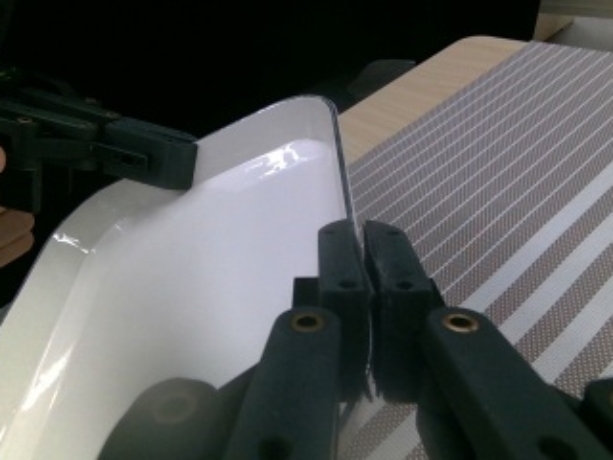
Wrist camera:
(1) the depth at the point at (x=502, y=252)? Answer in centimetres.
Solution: 24.2 cm, roughly.
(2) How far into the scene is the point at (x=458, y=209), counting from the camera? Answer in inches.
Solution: The point at (x=458, y=209) sits about 10.8 in away.
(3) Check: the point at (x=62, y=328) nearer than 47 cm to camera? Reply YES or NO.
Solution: YES.
